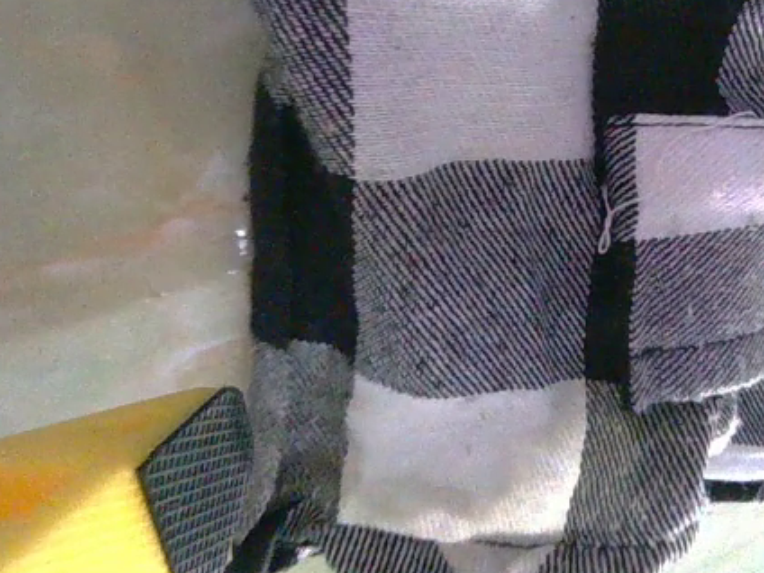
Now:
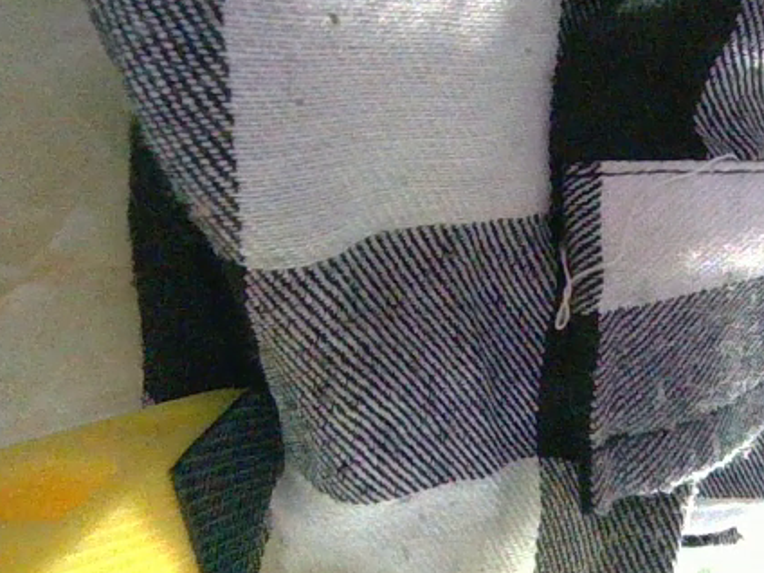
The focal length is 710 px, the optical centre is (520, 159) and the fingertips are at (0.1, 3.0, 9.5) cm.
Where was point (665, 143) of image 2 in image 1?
[691, 99]
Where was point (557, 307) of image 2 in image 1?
[600, 235]
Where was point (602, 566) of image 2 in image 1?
[640, 468]
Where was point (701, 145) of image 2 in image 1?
[723, 103]
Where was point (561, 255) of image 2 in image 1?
[603, 193]
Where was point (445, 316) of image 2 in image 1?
[506, 240]
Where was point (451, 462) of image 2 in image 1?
[509, 371]
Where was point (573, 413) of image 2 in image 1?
[615, 326]
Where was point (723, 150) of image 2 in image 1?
[743, 108]
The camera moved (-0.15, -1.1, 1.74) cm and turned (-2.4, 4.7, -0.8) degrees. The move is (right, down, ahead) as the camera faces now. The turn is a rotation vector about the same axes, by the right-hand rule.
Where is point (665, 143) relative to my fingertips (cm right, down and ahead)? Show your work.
In image 1: (691, 99)
Lens distortion: small
With the camera's turn undone = (691, 99) rotated by (2.4, -4.7, 0.8) degrees = (632, 72)
Disparity in y = 72 - 143 = -71 px
Pixels from centre = 72 - 159 = -87 px
Depth = (focal length * move down - pixels from centre * move ahead) / disparity = (710 * (-1.1) - (-87) * 1.74) / (-71) = (-781 - (-151.38)) / (-71) = -629.62 / (-71) = 8.9 cm
Right of the camera = (x - centre x) * depth / focal length = (665 - 520) * 8.9 / 710 = 1.8 cm
Down from the camera = (y - centre y) * depth / focal length = (143 - 159) * 8.9 / 710 = -0.2 cm
Offset = (right, down, depth) - fingertips = (1.8, -0.2, 8.9) - (0.1, 3.0, 9.5) = (1.7, -3.2, -0.6) cm
Between the fingers? no
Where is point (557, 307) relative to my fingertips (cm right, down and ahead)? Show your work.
In image 1: (600, 235)
Lens distortion: small
With the camera's turn undone = (600, 235) rotated by (2.4, -4.7, 0.8) degrees = (540, 205)
Disparity in y = 205 - 307 = -102 px
Pixels from centre = 205 - 159 = 46 px
Depth = (focal length * move down - pixels from centre * move ahead) / disparity = (710 * (-1.1) - 46 * 1.74) / (-102) = (-781 - 80.04) / (-102) = -861.04 / (-102) = 8.4 cm
Right of the camera = (x - centre x) * depth / focal length = (557 - 520) * 8.4 / 710 = 0.4 cm
Down from the camera = (y - centre y) * depth / focal length = (307 - 159) * 8.4 / 710 = 1.8 cm
Offset = (right, down, depth) - fingertips = (0.4, 1.8, 8.4) - (0.1, 3.0, 9.5) = (0.3, -1.2, -1.1) cm
Between the fingers? maybe
